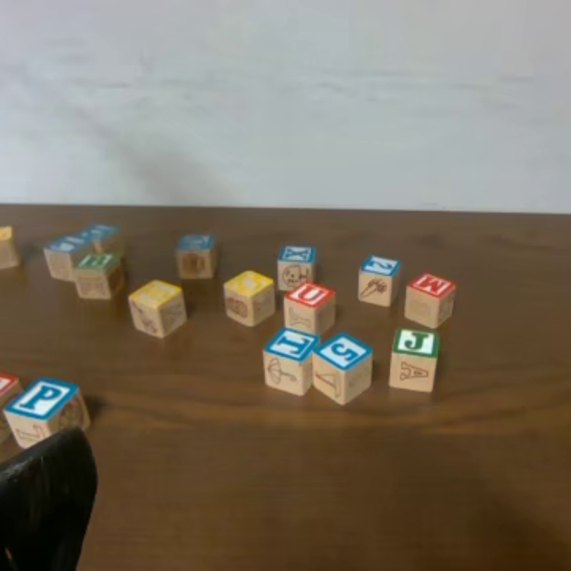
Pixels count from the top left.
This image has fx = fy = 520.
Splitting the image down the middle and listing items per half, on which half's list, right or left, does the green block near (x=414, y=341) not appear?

left

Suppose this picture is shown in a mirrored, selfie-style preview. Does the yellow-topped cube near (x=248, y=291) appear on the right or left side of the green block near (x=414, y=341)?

right

